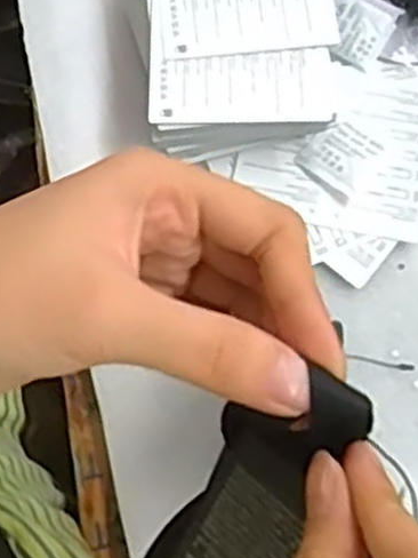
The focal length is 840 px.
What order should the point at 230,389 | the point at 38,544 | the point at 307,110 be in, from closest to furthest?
the point at 230,389, the point at 38,544, the point at 307,110

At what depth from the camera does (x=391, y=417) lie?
1.370 ft

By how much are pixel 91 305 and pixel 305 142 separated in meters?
0.267

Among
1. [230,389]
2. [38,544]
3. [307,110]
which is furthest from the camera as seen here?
[307,110]

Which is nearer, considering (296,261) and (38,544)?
(296,261)

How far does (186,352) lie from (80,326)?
26 mm

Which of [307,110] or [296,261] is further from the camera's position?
[307,110]

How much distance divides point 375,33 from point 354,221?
109 millimetres

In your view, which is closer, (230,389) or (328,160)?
(230,389)

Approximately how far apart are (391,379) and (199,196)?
0.737 feet

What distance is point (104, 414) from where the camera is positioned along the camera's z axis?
1.399 ft

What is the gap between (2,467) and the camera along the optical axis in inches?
15.46

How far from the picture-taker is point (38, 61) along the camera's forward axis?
0.466 metres

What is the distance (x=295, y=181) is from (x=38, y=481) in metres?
0.195

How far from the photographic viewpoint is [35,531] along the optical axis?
14.66 inches

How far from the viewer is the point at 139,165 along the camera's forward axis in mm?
226

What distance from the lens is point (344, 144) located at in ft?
1.444

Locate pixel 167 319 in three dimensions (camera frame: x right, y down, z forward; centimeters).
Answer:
(-1.0, 0.9, 20.3)

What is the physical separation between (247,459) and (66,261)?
0.251 feet

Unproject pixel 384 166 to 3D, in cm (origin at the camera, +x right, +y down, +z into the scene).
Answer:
(9.2, -5.9, 43.8)

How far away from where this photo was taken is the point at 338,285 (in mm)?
431

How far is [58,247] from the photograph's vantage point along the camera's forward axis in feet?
0.690

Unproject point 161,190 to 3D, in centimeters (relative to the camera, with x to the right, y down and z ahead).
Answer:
(-1.3, -2.4, 22.5)
